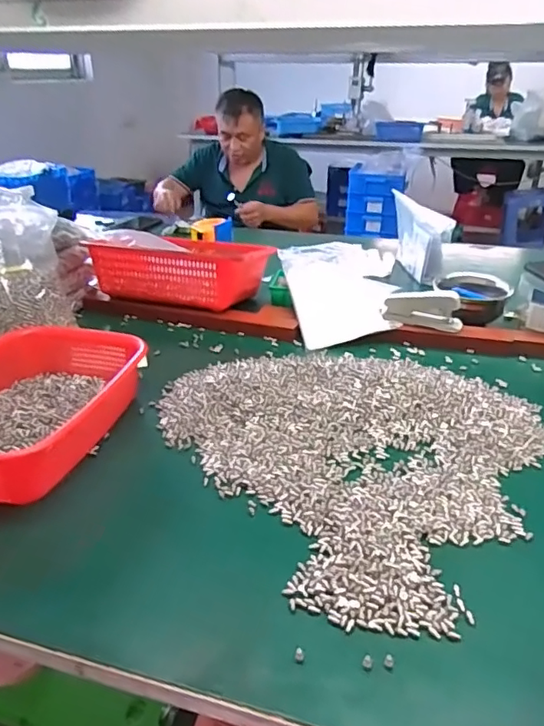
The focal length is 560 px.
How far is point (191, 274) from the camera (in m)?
0.990
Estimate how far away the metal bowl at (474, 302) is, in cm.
94.8
